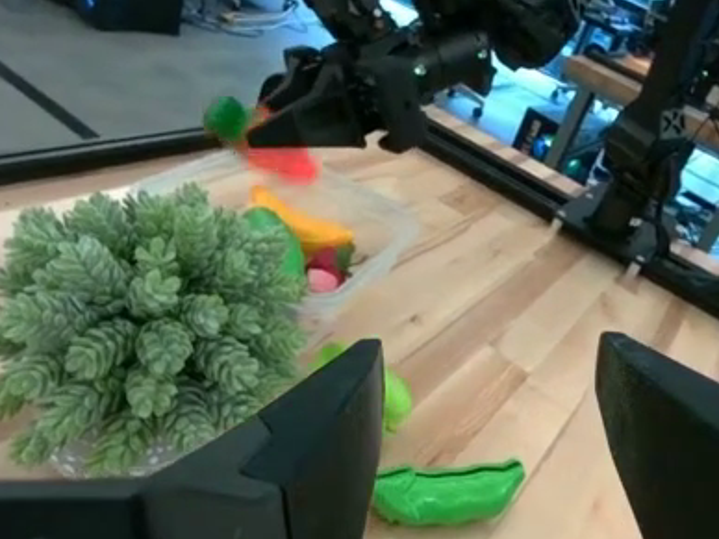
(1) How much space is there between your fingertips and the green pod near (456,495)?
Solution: About 0.25 meters
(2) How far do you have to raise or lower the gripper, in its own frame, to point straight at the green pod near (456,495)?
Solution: Down: 0.18 meters
